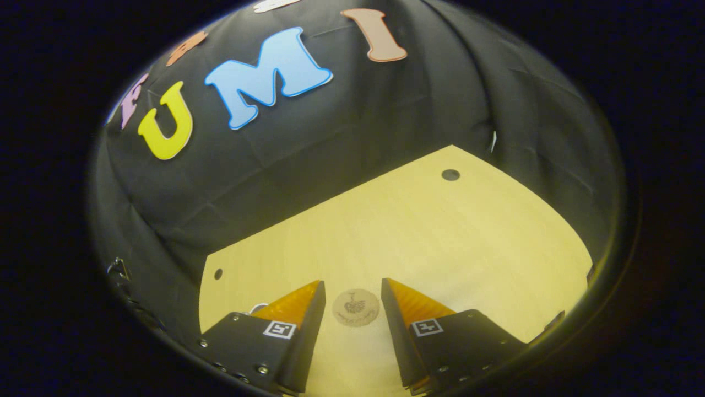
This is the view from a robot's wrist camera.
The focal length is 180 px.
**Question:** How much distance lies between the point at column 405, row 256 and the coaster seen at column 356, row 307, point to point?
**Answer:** 14.2 centimetres

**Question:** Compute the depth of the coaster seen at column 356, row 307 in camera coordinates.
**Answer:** 28.3 centimetres

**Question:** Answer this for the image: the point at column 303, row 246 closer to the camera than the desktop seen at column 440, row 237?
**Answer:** no

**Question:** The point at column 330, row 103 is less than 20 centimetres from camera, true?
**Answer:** no

